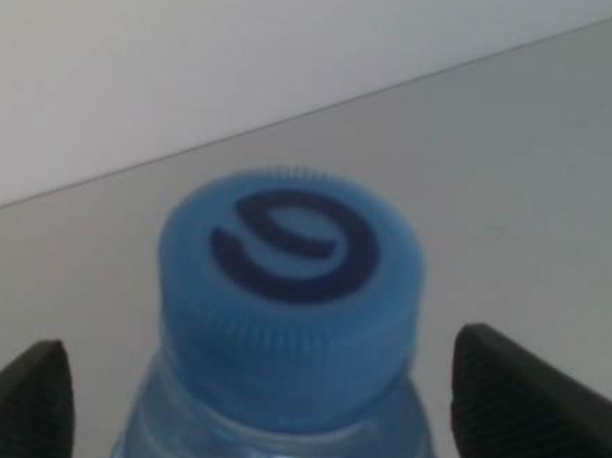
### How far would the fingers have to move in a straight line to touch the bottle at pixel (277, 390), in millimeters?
Looks like 140 mm.

